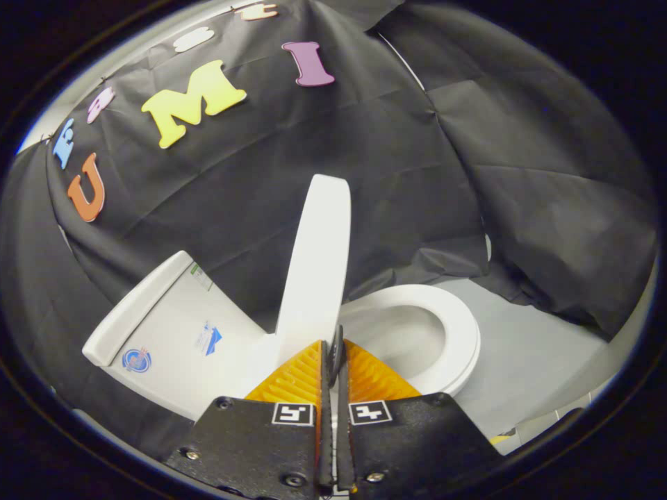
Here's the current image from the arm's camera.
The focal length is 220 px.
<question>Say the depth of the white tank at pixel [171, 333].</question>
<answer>It's about 27 centimeters away.</answer>
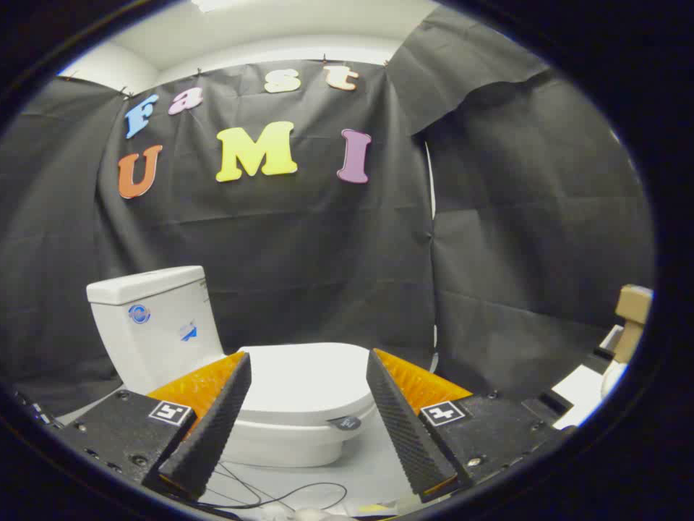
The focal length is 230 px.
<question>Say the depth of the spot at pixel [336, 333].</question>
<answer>It's about 116 centimeters away.</answer>
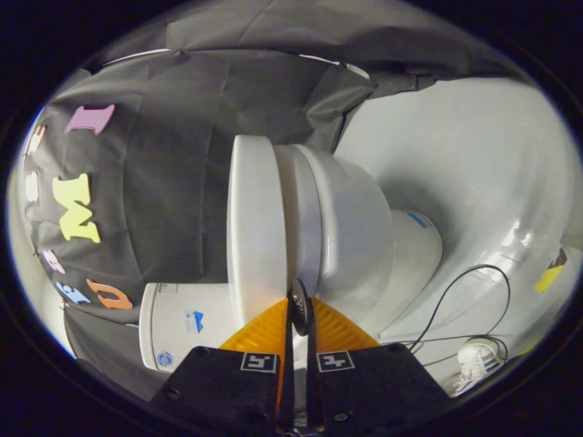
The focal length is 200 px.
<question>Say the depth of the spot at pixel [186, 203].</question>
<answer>It's about 82 centimeters away.</answer>
